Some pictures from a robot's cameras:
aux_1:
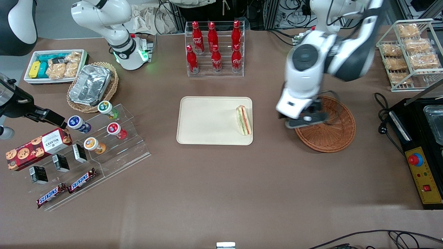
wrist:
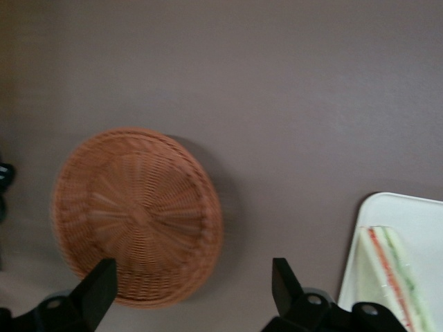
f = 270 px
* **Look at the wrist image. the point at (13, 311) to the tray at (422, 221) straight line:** 78.4cm
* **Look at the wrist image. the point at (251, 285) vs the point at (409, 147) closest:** the point at (409, 147)
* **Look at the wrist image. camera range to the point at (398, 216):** 38.8cm
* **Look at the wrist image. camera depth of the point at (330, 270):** 42.0cm
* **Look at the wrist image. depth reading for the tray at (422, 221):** 38.2cm
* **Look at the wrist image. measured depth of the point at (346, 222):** 40.7cm
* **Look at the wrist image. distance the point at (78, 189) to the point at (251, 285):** 34.0cm
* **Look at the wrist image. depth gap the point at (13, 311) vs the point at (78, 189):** 10.4cm
